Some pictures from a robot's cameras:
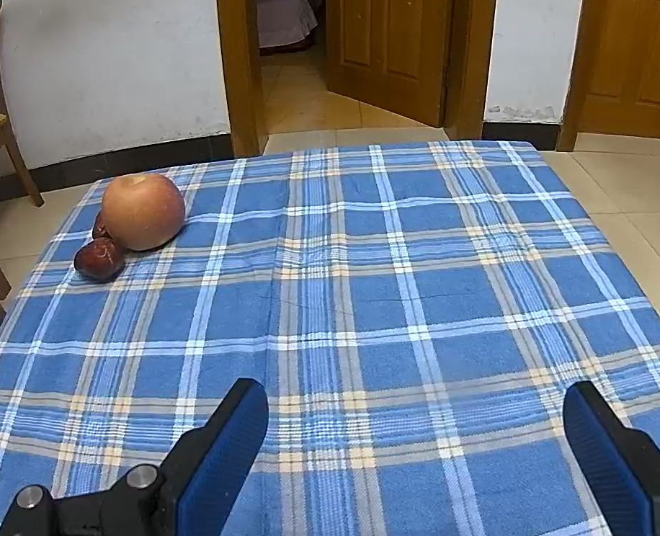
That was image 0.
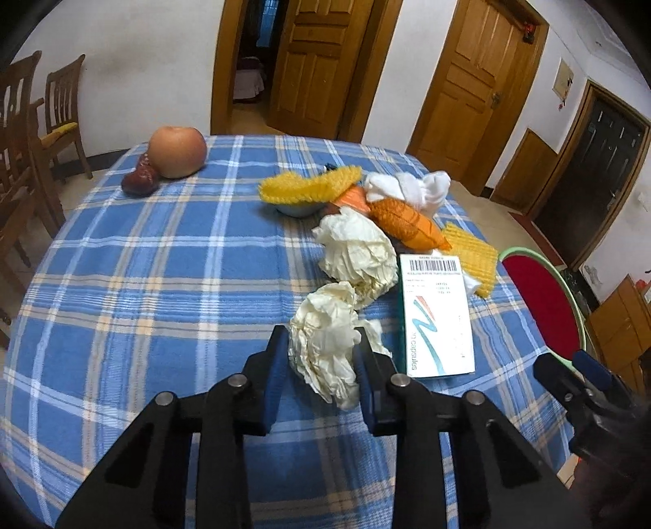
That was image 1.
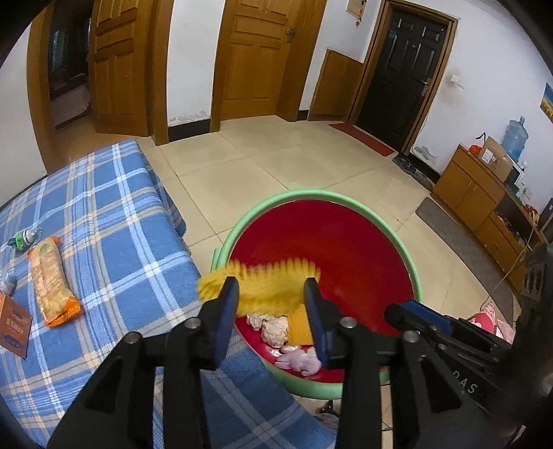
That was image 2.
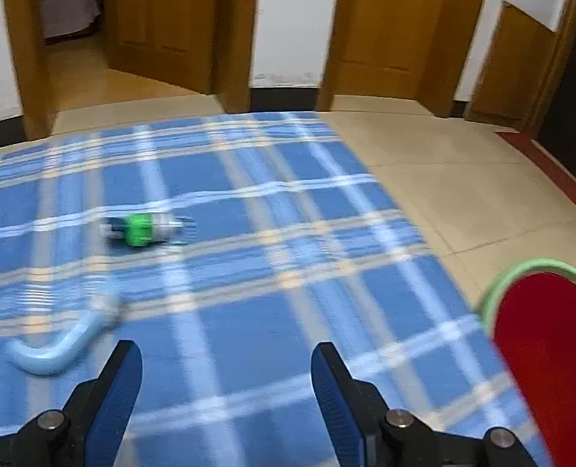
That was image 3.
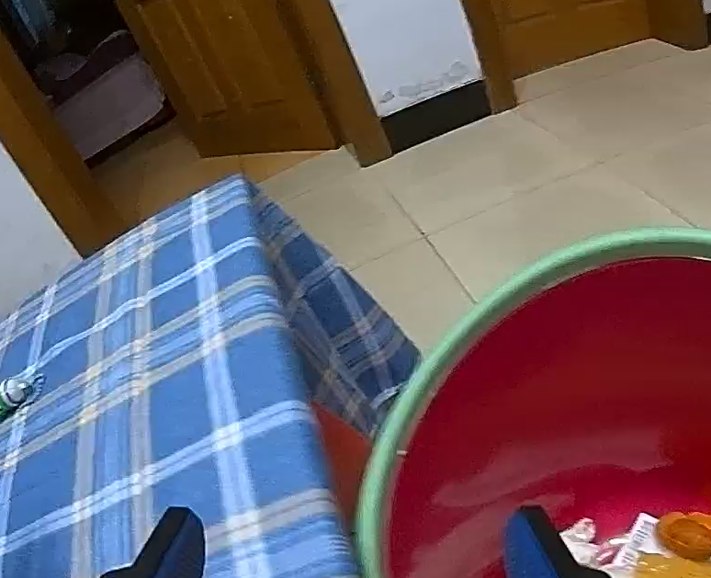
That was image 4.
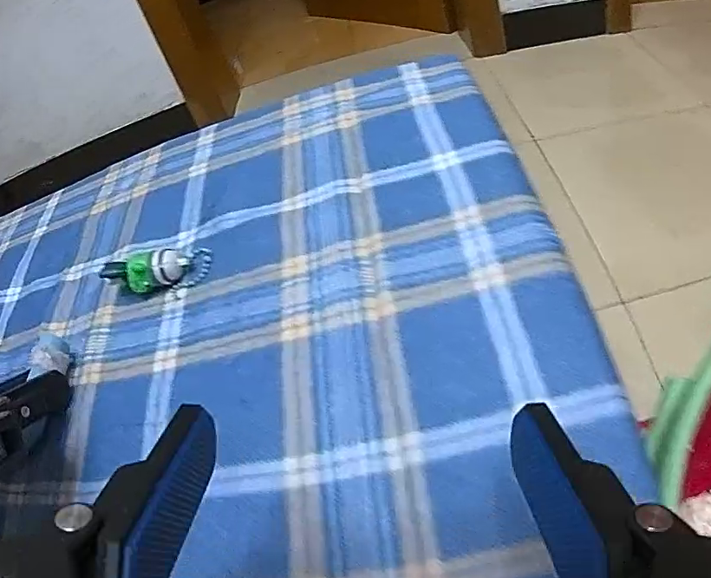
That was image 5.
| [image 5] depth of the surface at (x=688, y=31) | 133 cm. |
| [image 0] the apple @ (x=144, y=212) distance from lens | 35 cm. |
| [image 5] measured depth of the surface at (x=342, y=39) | 186 cm. |
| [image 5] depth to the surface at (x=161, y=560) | 8 cm. |
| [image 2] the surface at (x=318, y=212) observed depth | 30 cm. |
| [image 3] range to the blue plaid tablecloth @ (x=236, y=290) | 21 cm. |
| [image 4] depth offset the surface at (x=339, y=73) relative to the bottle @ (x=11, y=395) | 120 cm. |
